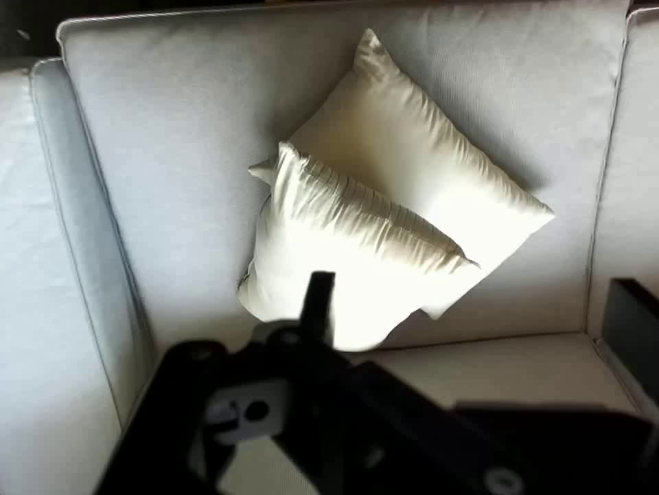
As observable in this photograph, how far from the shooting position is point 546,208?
806mm

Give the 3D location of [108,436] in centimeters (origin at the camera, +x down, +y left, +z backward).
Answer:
(31.4, 36.5, -86.4)

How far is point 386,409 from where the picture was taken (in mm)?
85

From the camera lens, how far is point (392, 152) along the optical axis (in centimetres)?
69.6

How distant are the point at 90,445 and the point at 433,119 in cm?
76.2

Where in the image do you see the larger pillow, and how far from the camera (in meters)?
[417, 148], 0.701 meters

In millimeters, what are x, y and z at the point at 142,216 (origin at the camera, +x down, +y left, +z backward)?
(-51, 307, -857)

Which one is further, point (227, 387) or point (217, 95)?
point (217, 95)

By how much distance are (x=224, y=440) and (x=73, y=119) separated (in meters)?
0.795

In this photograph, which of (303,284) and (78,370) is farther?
(78,370)

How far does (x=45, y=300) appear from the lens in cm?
78.6

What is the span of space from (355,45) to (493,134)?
10.66 inches

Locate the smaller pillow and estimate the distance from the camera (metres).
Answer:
(336,254), 0.603 metres

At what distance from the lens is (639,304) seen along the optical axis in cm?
13.4

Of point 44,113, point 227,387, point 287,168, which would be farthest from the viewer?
point 44,113

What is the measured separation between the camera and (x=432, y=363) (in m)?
0.948

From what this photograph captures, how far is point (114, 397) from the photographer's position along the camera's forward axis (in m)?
0.847

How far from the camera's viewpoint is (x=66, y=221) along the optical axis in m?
0.762

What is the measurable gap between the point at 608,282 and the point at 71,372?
38.03 inches
